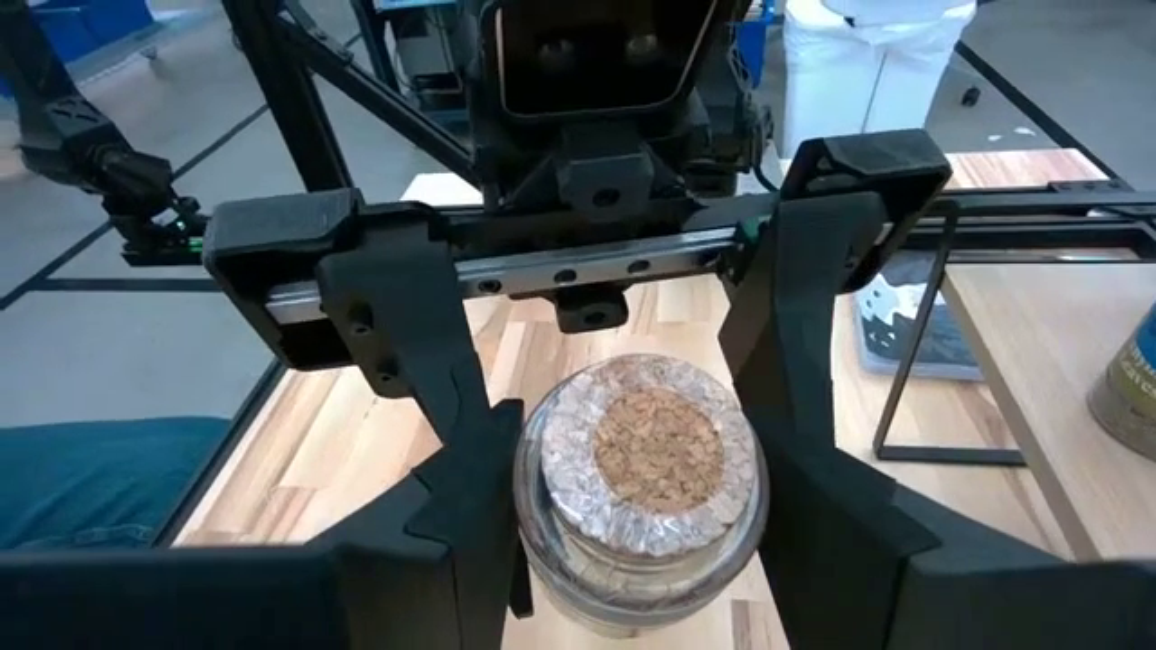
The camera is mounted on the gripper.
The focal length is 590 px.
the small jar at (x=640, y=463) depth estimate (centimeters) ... 8.0
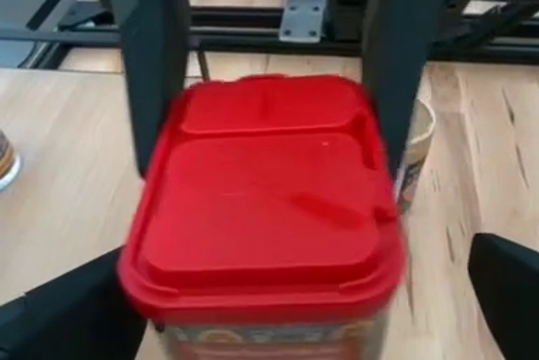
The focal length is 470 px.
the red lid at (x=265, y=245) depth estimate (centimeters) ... 7.0
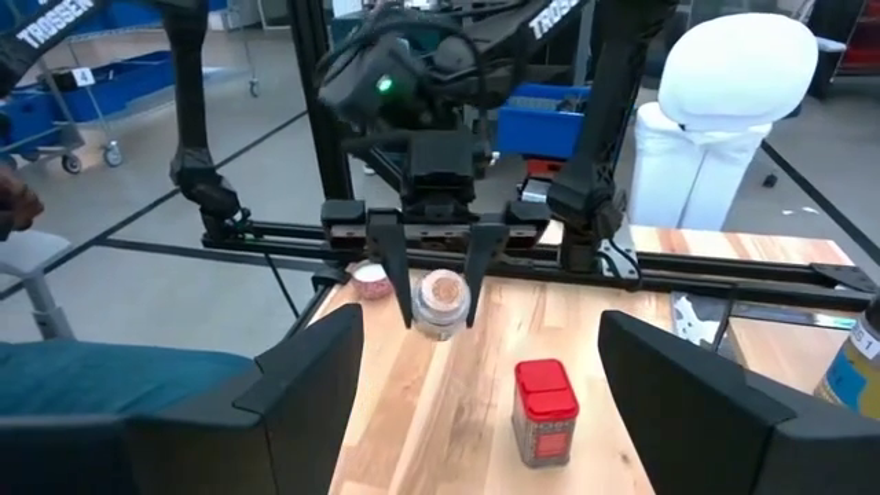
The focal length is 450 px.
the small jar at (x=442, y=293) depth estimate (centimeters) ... 30.3
